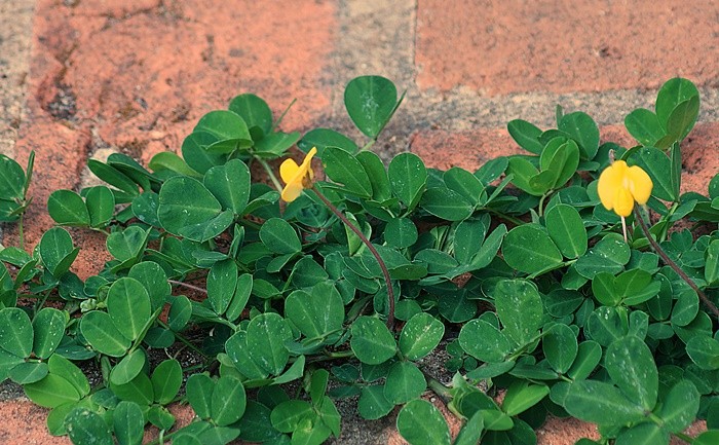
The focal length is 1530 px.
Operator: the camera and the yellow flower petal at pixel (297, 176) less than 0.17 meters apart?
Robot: no
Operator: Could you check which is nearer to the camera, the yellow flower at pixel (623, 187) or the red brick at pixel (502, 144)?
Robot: the yellow flower
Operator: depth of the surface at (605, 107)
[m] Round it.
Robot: 0.52 meters
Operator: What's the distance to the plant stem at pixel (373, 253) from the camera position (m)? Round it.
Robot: 0.42 meters
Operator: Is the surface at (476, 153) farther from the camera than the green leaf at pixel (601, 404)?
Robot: yes
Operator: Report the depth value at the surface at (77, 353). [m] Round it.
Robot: 0.44 meters
